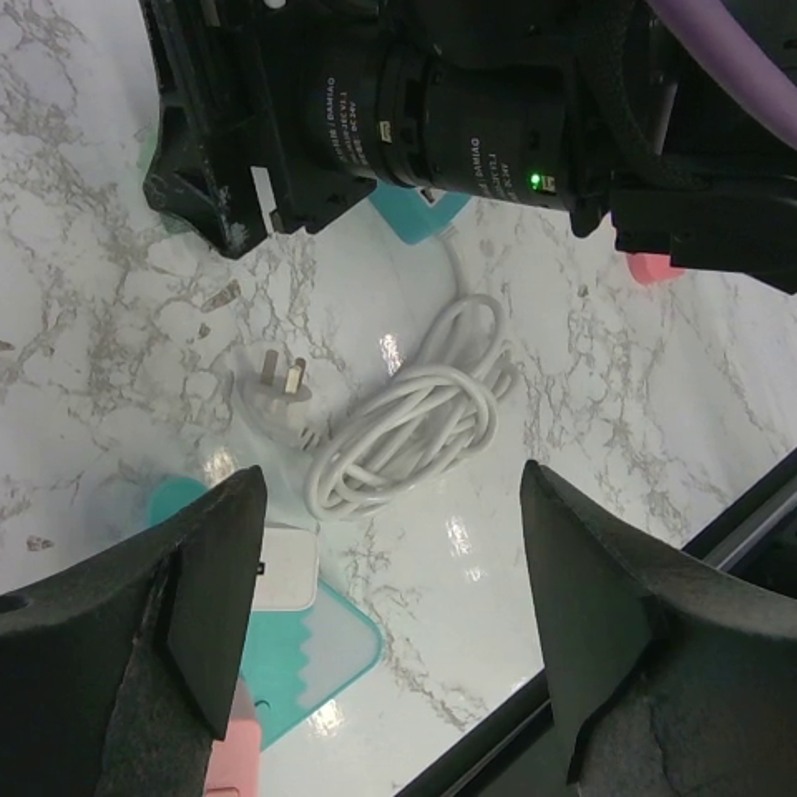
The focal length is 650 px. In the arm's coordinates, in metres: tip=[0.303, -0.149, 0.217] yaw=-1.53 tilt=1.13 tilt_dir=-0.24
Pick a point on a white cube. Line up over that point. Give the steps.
White cube: at (288, 573)
Going straight down, the gripper lands at: (185, 500)
Gap right in the image ≈ 0.020 m
Gap up in the image ≈ -0.030 m
Image right, in the arm's axes = (cos(yaw), sin(yaw)) = (cos(-1.53), sin(-1.53)) = (0.041, -0.999)
Image up, in the arm's axes = (-sin(yaw), cos(yaw)) = (0.999, 0.041)
Move = gap right × image right + gap up × image up = 0.020 × (0.041, -0.999) + (-0.030) × (0.999, 0.041) = (-0.029, -0.021) m
Target = tip + move = (0.303, -0.149) + (-0.029, -0.021) = (0.274, -0.170) m
Distance to move = √((-0.029)² + (-0.021)²) = 0.036 m
Lined up before moving (within 0.02 m)? 0.036 ≥ 0.02, so no
